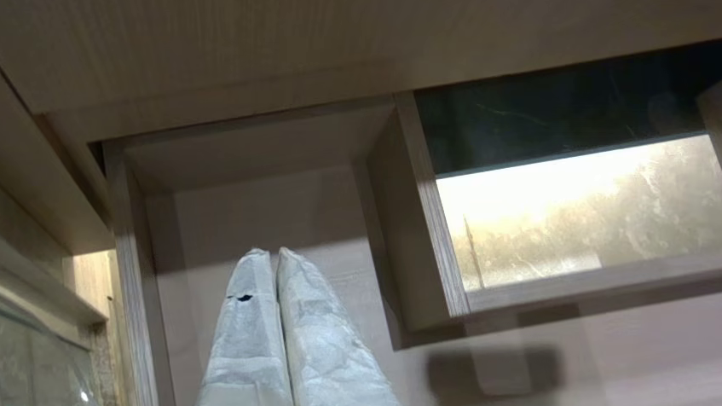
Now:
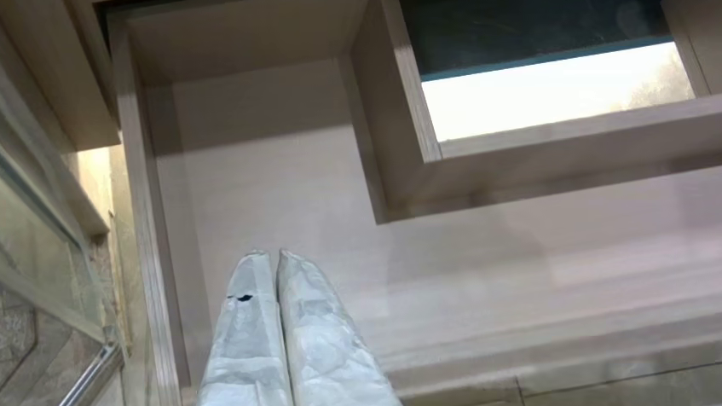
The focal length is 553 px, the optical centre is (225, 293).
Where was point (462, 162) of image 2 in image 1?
[488, 307]
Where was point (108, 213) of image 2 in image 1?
[107, 300]
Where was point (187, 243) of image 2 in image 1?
[189, 368]
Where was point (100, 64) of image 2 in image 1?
[95, 187]
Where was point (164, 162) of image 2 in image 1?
[164, 280]
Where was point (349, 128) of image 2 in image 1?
[363, 242]
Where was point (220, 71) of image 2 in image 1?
[224, 178]
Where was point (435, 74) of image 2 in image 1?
[452, 173]
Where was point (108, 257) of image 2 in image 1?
[107, 347]
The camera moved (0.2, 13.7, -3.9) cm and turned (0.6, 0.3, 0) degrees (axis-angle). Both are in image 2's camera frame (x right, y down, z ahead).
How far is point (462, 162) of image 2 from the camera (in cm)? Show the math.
In image 1: (488, 307)
Lens distortion: small
With the camera's turn undone = (488, 307) rotated by (-0.6, -0.3, 0) degrees = (485, 313)
Parallax in y = 313 - 162 = 151 px
Pixels from centre = 313 - 293 = 20 px
Depth = (focal length * move down - pixels from centre * move ahead) / parallax = (553 * 13.7 - 20 * (-3.9)) / 151 = (7576.1 - (-78)) / 151 = 7654.1 / 151 = 50.7 cm
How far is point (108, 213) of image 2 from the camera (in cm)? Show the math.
In image 1: (107, 300)
Lens distortion: small
With the camera's turn undone = (107, 300) rotated by (-0.6, -0.3, 0) degrees = (104, 306)
Parallax in y = 306 - 213 = 93 px
Pixels from centre = 306 - 293 = 13 px
Depth = (focal length * move down - pixels from centre * move ahead) / parallax = (553 * 13.7 - 13 * (-3.9)) / 93 = (7576.1 - (-50.7)) / 93 = 7626.8 / 93 = 82.0 cm
